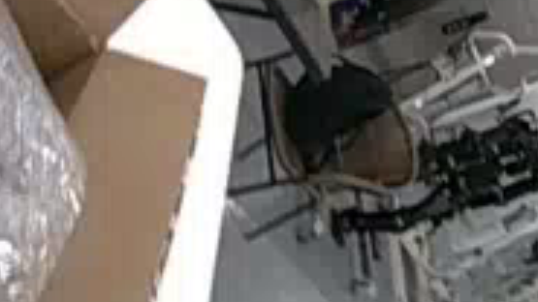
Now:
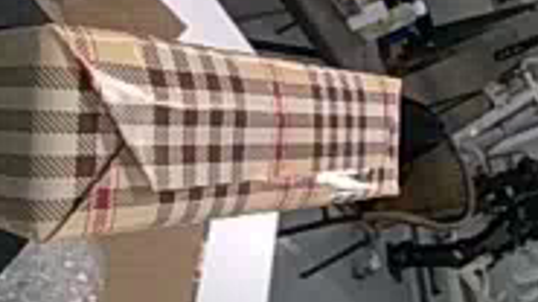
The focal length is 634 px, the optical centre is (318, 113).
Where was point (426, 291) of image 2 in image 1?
[367, 257]
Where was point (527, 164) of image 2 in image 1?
[469, 135]
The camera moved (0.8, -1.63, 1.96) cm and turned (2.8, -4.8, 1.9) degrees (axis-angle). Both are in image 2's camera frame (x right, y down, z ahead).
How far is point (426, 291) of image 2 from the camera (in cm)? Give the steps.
Match in image 1: (367, 257)
Lens distortion: small
Corrected for the turn = (367, 257) rotated by (-2.8, 4.8, -1.9) degrees = (427, 289)
Parallax in y = 289 - 291 = -2 px, too small to triangulate
Estimated depth ~ 349.6 cm
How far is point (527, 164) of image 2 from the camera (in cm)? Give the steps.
Match in image 1: (469, 135)
Lens distortion: small
Corrected for the turn = (469, 135) rotated by (-2.8, 4.8, -1.9) degrees = (528, 161)
Parallax in y = 161 - 164 = -3 px, too small to triangulate
Estimated depth ~ 295.5 cm
